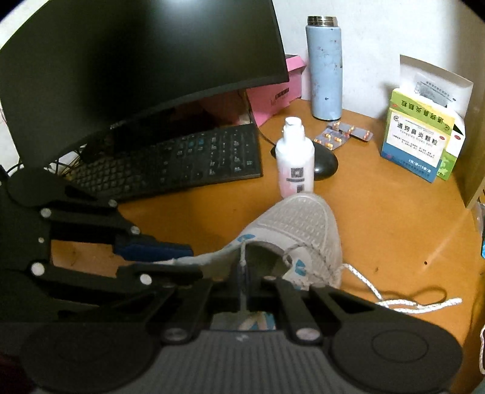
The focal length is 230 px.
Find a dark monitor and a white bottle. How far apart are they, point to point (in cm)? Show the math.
Dark monitor: pixel (136, 61), depth ≈ 25.1 cm
White bottle: pixel (296, 158), depth ≈ 23.4 cm
Difference in the image plane ≈ 26.9 cm
Depth difference = 25.1 − 23.4 = 1.7 cm
Distance = √(difference in the image plane² + depth difference²) = √(26.9² + 1.7²) = 27.0 cm
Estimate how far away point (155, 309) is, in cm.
7.0
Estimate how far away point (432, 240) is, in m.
0.205
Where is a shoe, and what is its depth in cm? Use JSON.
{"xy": [303, 224], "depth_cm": 16.8}
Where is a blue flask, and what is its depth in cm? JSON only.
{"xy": [326, 67], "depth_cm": 31.6}
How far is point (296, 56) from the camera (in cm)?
41.8
